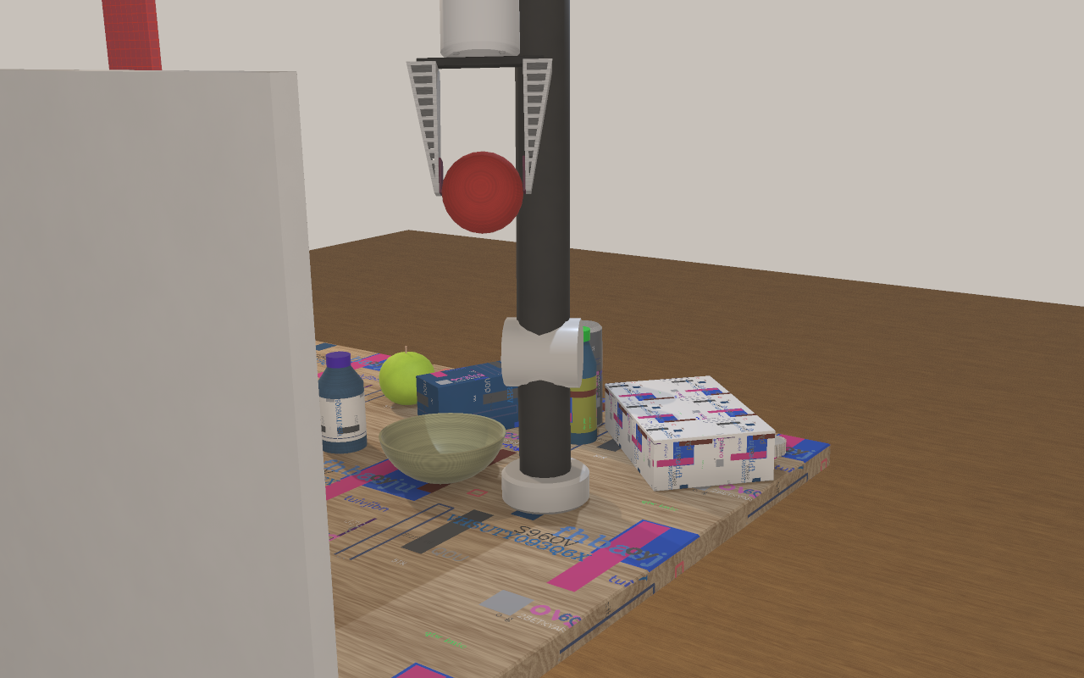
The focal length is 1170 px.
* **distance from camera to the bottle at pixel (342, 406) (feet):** 5
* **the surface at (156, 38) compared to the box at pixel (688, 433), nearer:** box at pixel (688, 433)
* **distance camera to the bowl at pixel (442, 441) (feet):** 5
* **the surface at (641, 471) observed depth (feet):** 4
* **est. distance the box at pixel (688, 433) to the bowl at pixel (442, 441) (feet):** 1
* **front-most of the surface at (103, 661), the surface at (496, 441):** surface at (103, 661)
